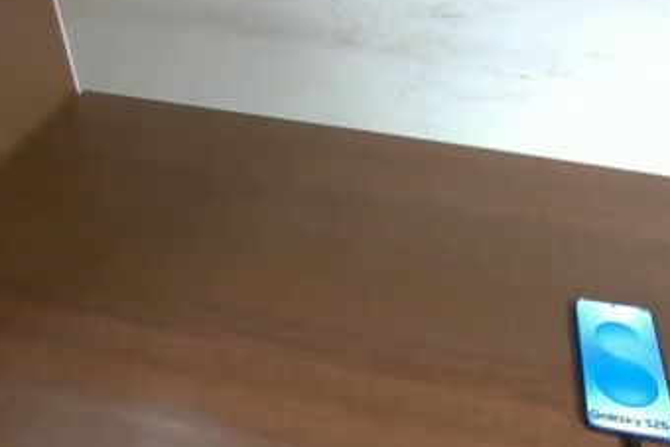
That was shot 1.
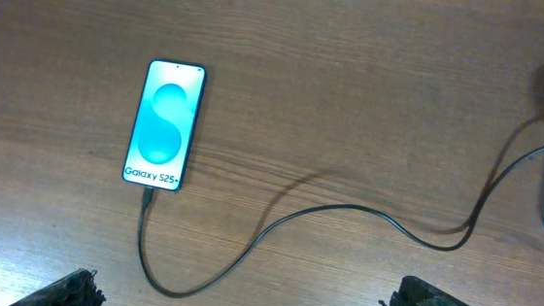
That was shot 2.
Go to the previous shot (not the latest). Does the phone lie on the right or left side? right
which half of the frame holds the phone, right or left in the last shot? left
